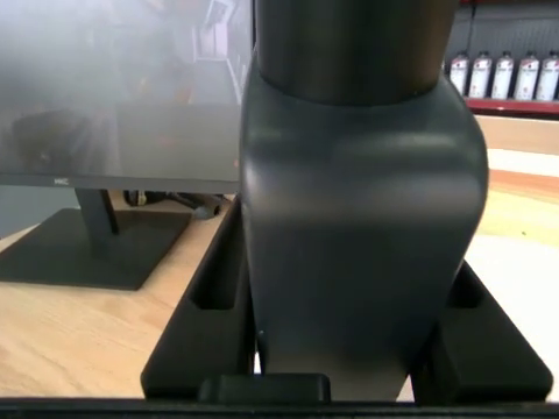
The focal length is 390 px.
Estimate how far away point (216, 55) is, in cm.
42.5
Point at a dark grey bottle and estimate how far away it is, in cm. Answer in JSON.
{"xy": [363, 151], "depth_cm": 5.3}
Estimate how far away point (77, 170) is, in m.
0.482
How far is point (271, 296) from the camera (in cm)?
6.8
